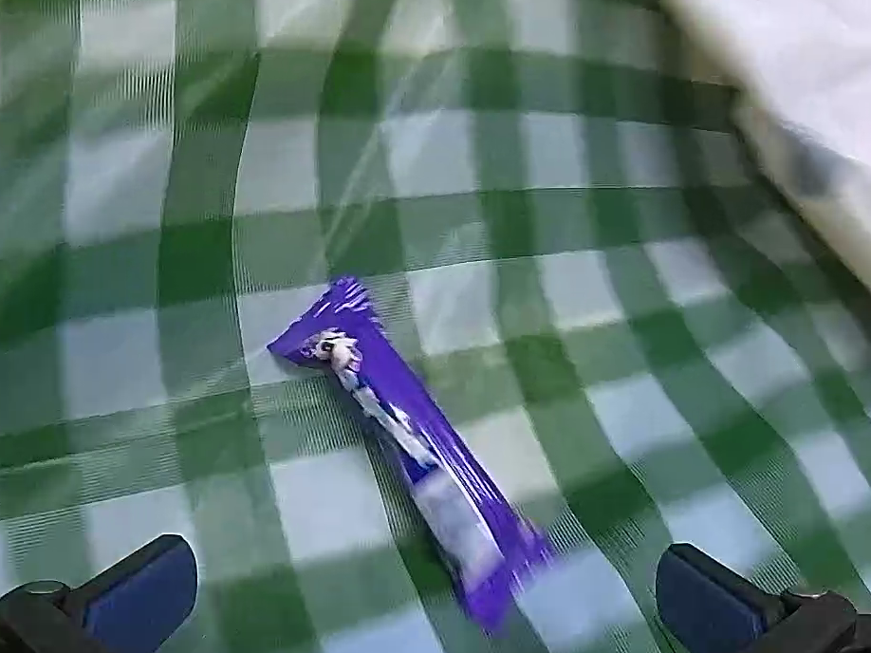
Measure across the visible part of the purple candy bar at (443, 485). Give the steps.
Actual size: about 10.8 cm
Edge pixels: (309, 308), (518, 585)
Size in pixels = sqrt((518 - 309)^2 + (585 - 308)^2) = 347 px
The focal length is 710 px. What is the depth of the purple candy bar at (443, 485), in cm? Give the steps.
Depth = focal length * actual size / size in pixels = 710 * 10.8 / 347 = 22.1 cm
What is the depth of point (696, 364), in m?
0.266
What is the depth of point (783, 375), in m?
0.261
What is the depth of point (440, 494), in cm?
20.7
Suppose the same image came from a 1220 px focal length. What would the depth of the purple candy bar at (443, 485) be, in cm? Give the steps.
Depth = focal length * actual size / size in pixels = 1220 * 10.8 / 347 = 38.0 cm
